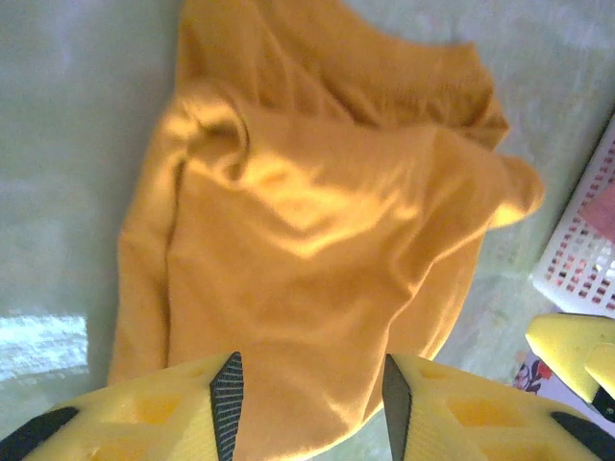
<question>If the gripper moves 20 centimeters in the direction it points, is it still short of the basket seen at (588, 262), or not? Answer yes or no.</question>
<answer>Yes.</answer>
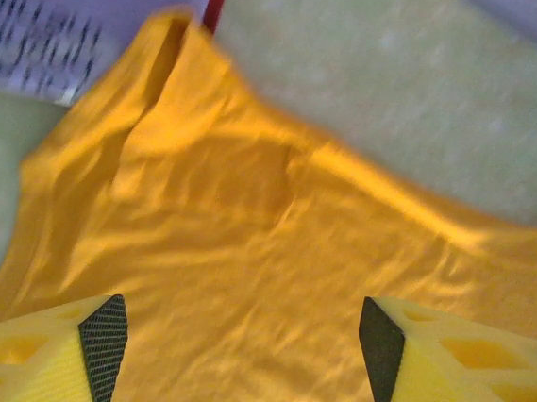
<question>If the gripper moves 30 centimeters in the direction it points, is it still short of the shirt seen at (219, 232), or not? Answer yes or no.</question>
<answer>No.</answer>
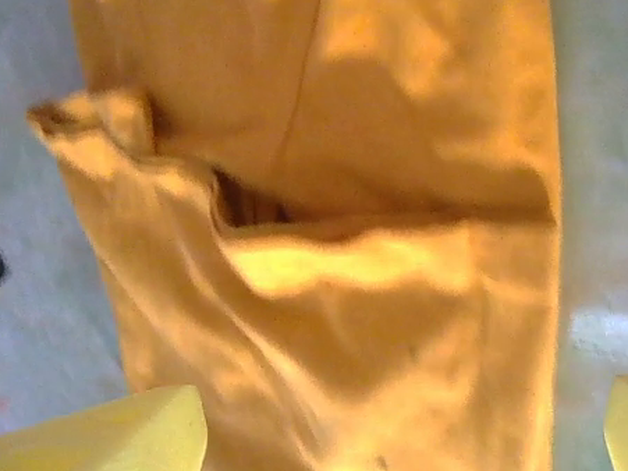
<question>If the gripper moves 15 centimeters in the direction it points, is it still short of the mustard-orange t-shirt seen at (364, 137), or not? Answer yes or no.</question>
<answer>No.</answer>
